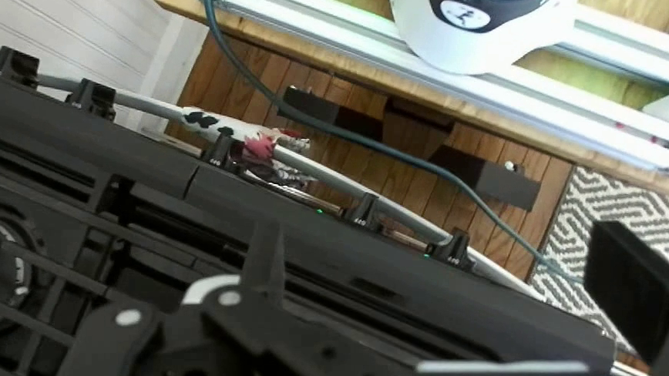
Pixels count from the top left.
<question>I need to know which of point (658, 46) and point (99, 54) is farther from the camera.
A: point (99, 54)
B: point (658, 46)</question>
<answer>A</answer>
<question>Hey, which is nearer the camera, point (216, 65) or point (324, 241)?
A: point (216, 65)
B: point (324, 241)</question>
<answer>B</answer>
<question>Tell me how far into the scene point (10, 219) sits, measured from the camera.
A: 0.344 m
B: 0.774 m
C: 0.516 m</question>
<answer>C</answer>
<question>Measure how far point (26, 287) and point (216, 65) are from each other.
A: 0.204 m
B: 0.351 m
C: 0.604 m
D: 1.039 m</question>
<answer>D</answer>
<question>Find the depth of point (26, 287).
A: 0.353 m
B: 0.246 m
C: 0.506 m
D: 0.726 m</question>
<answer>C</answer>
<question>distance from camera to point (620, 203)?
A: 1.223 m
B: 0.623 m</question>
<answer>A</answer>
